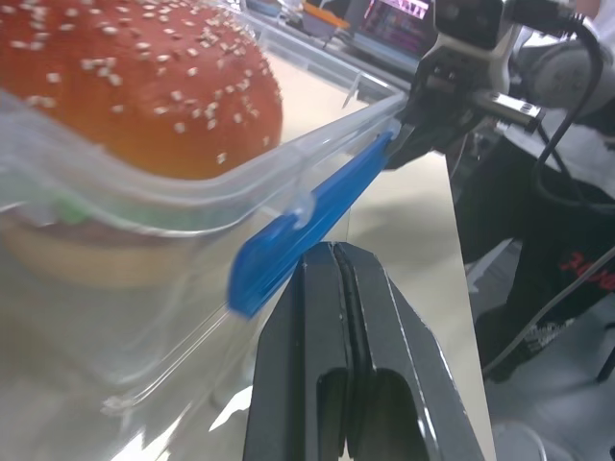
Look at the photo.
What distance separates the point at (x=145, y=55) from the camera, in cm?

~12.0cm

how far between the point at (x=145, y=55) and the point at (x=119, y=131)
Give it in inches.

~1.1in

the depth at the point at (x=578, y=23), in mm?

~221mm

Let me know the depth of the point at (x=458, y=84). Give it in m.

~0.264m

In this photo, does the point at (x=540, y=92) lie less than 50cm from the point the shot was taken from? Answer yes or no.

Yes

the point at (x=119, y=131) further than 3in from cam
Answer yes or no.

Yes

